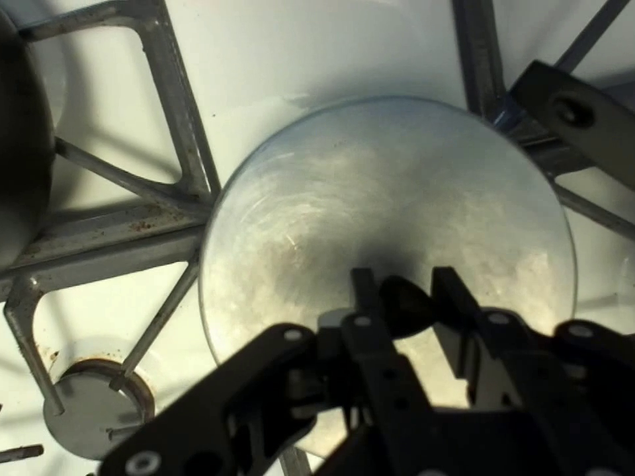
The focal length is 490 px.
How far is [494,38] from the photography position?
9.67 inches

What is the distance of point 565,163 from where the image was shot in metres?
0.254

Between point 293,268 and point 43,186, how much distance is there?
0.416ft

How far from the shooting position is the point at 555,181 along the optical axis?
265 millimetres

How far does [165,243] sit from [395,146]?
151mm

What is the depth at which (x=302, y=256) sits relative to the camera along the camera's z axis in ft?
0.635

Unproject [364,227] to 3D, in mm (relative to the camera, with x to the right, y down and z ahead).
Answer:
(18, -4, 192)

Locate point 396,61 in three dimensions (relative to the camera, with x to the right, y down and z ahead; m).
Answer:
(0.041, -0.091, 0.250)

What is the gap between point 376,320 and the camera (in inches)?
5.00

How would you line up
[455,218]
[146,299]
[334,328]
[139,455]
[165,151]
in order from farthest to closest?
[146,299], [165,151], [455,218], [334,328], [139,455]

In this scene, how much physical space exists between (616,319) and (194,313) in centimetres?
27.1

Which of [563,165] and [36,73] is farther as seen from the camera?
[563,165]

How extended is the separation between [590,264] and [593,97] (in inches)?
5.96

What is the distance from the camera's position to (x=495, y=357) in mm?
107

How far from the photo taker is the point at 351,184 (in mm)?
190

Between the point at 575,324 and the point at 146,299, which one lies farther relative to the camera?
the point at 146,299

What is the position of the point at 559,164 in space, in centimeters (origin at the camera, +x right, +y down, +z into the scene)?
(12.7, -3.8, 25.4)

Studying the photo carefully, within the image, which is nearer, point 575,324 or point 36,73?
point 575,324

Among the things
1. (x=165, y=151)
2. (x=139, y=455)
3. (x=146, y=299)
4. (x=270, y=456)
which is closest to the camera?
(x=139, y=455)

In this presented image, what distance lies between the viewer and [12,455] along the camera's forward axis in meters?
0.301

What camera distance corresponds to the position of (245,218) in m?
0.192

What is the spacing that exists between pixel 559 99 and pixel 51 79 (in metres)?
0.260

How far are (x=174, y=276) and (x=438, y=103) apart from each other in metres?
0.196
